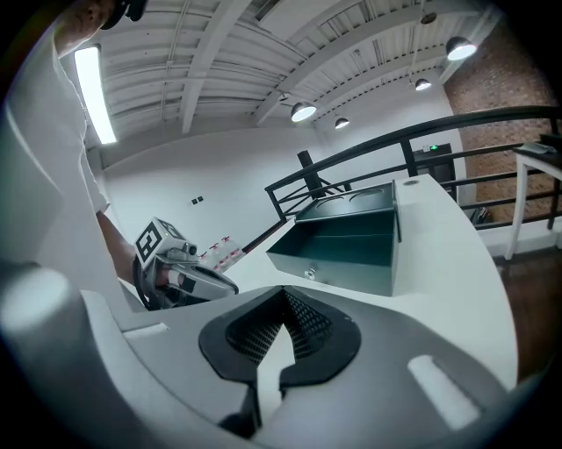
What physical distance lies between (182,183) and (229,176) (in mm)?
931

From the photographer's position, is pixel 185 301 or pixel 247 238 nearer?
pixel 185 301

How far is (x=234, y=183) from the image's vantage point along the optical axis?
2.59 m

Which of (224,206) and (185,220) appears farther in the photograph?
(224,206)

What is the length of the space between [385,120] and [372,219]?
4.89 m

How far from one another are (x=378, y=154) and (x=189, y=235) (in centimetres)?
516.7

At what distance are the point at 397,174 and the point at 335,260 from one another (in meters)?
4.16

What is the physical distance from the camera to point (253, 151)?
9.402ft

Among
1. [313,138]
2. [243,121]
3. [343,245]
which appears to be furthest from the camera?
[313,138]

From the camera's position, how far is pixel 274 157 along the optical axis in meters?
3.16

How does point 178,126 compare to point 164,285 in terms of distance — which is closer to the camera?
point 164,285

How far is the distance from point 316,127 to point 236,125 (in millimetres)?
3123

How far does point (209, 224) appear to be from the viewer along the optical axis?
2.28 m

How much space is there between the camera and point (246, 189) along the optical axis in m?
2.71

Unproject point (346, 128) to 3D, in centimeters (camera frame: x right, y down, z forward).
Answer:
(214.8, -316.8, 363.9)

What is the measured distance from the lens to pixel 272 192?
63.08 inches

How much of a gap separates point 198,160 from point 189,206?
0.95 metres

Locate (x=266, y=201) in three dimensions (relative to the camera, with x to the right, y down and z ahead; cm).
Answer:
(-35.3, -48.6, 294.4)

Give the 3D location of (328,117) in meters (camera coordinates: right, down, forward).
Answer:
(1.655, -3.765, 3.836)

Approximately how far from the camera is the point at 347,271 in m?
0.16

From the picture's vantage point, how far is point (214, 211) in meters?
2.34

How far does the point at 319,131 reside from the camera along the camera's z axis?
428.0 cm

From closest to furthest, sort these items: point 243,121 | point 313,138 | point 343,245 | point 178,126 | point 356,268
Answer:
1. point 356,268
2. point 343,245
3. point 178,126
4. point 243,121
5. point 313,138
